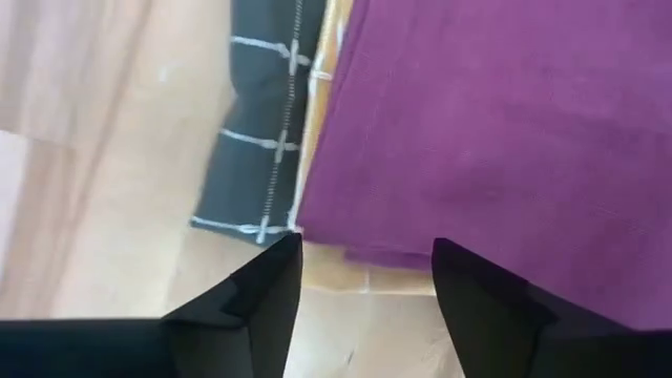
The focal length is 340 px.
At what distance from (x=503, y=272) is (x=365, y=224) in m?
0.065

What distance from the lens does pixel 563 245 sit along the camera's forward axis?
0.148m

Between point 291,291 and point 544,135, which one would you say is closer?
point 291,291

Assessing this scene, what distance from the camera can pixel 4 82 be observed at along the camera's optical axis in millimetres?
121

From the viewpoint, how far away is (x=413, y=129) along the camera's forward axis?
0.137m

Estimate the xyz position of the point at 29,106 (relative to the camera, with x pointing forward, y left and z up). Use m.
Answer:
(0.124, 0.113, 0.031)

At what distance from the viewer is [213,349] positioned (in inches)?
1.75

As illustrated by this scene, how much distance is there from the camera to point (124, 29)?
0.411 ft

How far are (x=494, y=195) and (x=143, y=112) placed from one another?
14.5 cm

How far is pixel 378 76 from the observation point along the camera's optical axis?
13.2 cm

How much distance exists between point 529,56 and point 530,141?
0.034 m

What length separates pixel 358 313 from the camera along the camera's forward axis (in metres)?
0.159

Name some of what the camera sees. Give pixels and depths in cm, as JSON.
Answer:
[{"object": "purple towel", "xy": [504, 127], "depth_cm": 14.0}]

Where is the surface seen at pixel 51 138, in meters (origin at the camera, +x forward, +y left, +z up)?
(0.127, 0.107, 0.020)

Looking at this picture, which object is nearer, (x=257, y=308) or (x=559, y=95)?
(x=257, y=308)

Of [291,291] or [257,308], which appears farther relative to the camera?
[291,291]

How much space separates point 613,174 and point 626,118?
2.4 centimetres

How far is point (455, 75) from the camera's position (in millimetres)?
136
